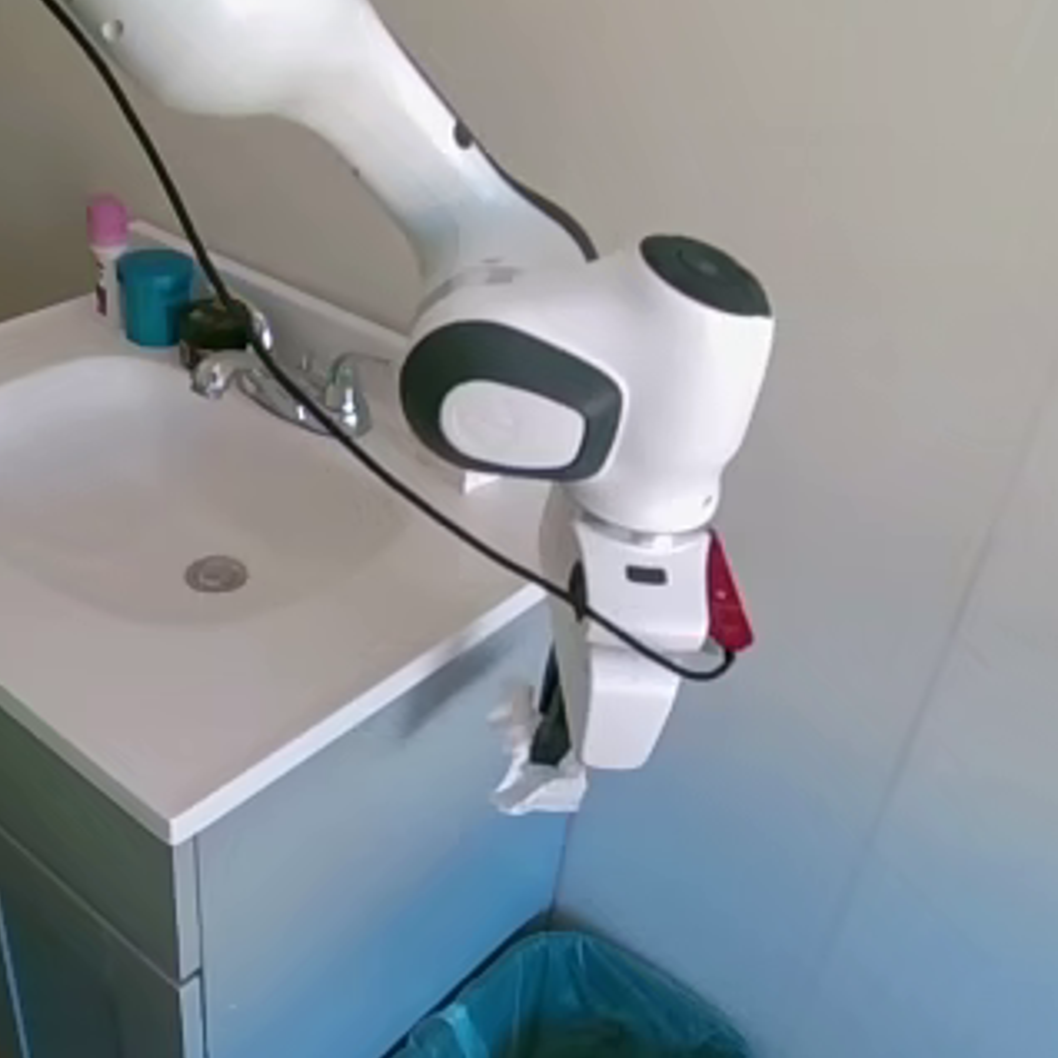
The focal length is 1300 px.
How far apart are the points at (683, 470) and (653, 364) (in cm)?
6.2
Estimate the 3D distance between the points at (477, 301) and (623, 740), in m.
0.237
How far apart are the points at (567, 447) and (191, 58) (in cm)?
24.3
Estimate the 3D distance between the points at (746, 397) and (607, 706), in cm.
16.8
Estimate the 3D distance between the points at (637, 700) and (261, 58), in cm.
35.4
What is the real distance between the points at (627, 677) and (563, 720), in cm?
13.3
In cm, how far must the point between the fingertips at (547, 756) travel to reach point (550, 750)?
1.9
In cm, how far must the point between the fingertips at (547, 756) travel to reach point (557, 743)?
2.7
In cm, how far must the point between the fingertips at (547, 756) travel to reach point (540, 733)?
2.8
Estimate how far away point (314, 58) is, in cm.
56.5
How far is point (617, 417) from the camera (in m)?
0.614
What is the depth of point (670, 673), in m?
0.657
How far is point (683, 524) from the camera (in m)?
0.659
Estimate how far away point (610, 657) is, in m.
0.656
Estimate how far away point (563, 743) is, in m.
0.802
